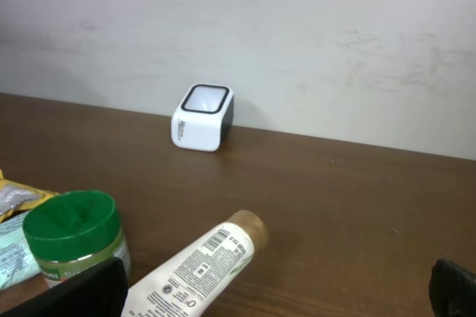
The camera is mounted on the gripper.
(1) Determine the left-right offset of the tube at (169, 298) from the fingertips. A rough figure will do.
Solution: left 3 inches
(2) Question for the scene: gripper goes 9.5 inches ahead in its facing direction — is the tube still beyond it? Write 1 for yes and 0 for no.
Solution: 0
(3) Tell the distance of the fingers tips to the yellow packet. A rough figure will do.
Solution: 16 inches
